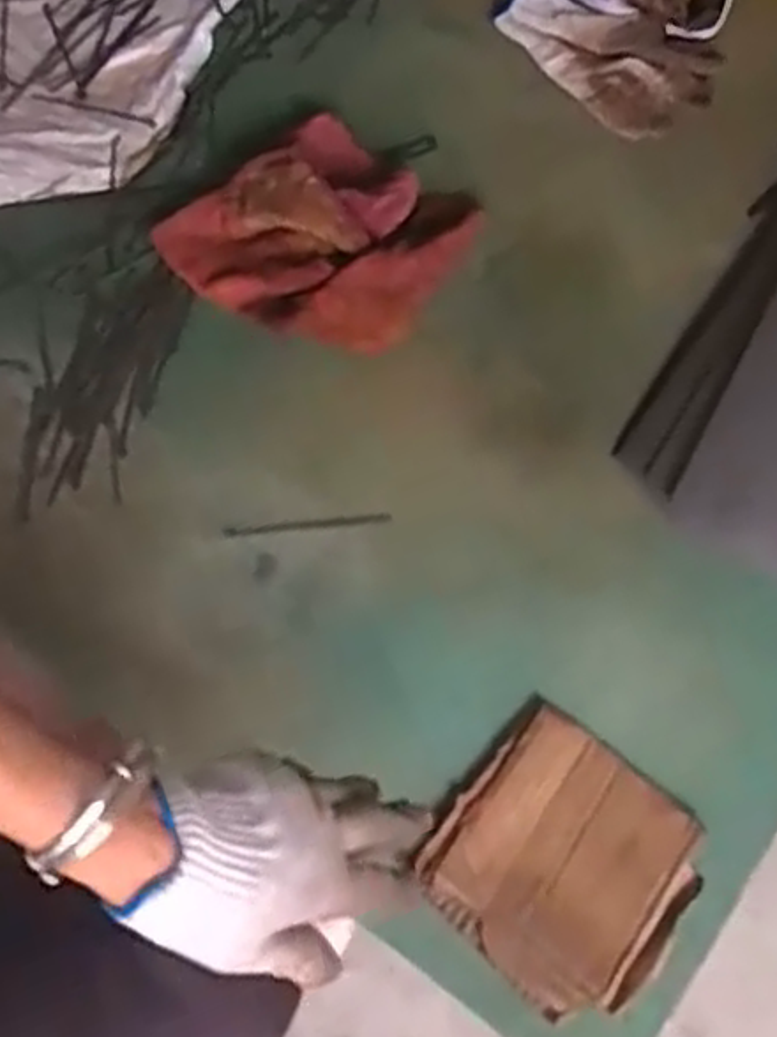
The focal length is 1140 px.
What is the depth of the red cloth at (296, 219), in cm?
78.3
